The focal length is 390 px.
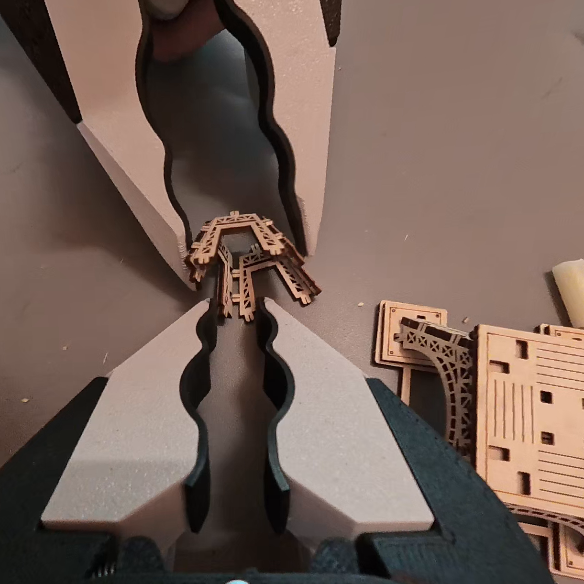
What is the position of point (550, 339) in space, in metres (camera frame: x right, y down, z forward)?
(0.071, 0.015, 0.119)

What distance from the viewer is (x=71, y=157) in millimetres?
176

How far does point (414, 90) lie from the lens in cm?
20.4

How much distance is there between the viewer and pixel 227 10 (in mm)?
120

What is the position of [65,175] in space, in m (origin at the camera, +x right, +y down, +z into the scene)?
(-0.106, -0.052, 0.172)

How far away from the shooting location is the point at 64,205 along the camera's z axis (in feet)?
0.545

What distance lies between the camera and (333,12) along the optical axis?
0.126 meters

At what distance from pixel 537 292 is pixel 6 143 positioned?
0.243m

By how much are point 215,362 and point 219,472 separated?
4.1 cm

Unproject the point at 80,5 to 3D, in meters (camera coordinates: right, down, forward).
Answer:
(-0.059, -0.077, 0.108)

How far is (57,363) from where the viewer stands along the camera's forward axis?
0.138 m

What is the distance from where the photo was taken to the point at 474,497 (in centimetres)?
6.9

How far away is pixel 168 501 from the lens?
0.061 m

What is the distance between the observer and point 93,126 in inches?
4.54
